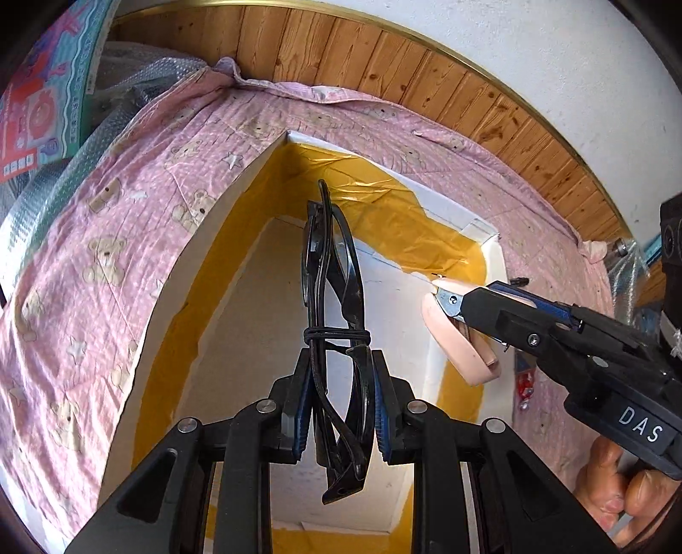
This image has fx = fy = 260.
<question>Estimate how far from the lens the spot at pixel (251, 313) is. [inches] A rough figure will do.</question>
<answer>9</answer>
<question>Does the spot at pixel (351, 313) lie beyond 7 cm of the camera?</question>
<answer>yes</answer>
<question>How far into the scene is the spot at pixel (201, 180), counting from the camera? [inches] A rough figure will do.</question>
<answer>10</answer>
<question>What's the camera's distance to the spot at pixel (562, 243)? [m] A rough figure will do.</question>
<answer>0.57</answer>
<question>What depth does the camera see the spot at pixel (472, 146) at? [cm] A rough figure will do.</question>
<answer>48</answer>
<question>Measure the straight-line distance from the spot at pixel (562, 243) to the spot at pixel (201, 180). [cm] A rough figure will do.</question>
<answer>88</answer>
